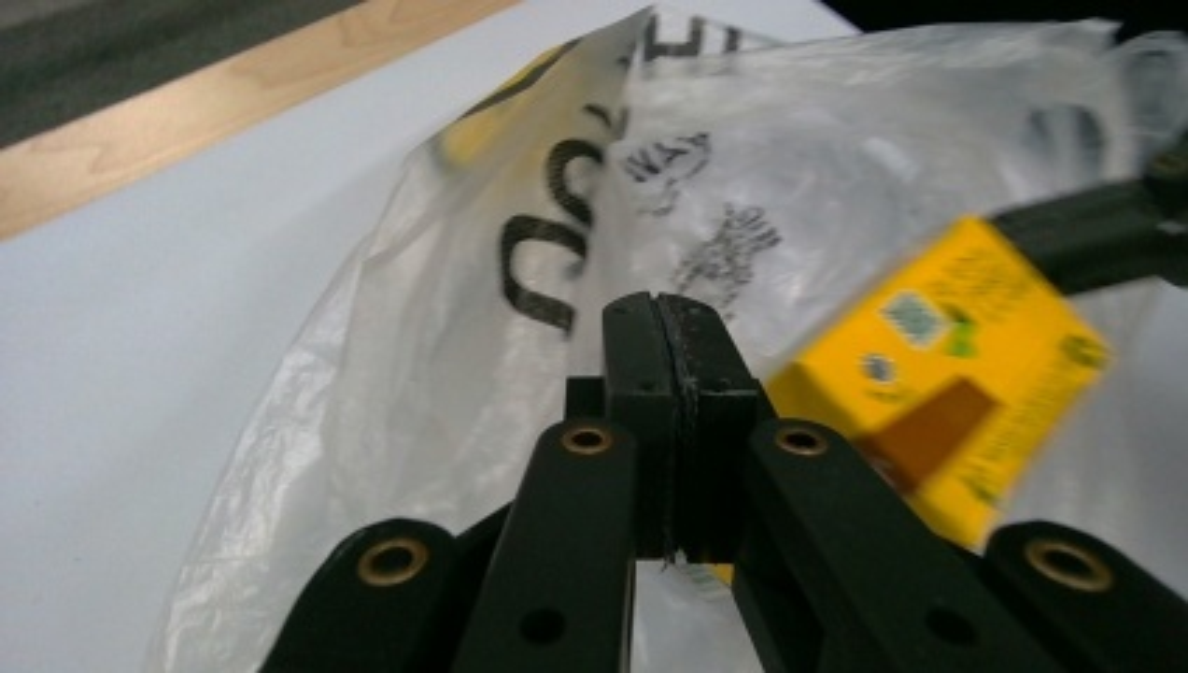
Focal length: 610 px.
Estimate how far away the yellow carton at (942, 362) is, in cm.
10.2
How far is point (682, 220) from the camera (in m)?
0.24
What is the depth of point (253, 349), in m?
0.19
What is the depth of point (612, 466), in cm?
6.9
